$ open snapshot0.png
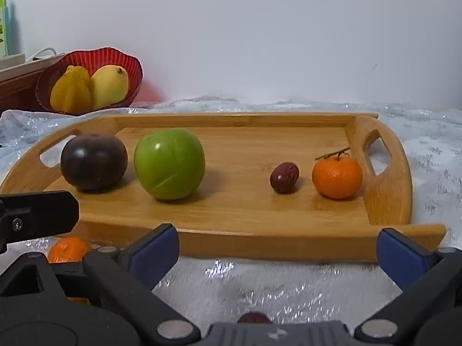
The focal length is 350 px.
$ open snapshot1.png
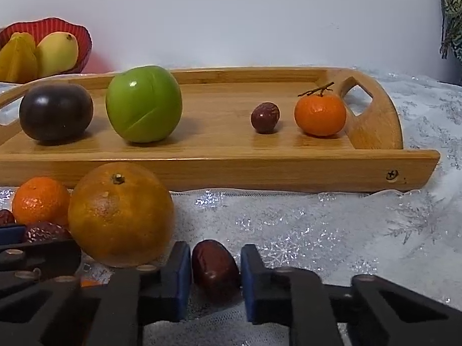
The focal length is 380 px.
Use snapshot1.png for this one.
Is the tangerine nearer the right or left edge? Left.
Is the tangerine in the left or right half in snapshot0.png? Right.
